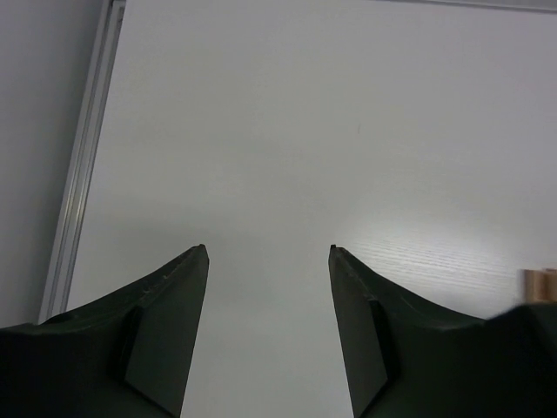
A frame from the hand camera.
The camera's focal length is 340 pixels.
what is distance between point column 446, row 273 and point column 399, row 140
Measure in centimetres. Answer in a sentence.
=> Between point column 446, row 273 and point column 399, row 140, the distance is 16.9 cm.
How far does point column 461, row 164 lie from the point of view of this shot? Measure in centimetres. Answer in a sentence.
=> Measured from the camera, point column 461, row 164 is 41.2 cm away.
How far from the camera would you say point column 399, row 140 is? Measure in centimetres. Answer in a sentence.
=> From where the picture was taken, point column 399, row 140 is about 42.0 cm away.
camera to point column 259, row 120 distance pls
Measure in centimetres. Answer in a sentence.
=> The depth of point column 259, row 120 is 43.4 cm.
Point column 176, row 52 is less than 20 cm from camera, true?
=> No
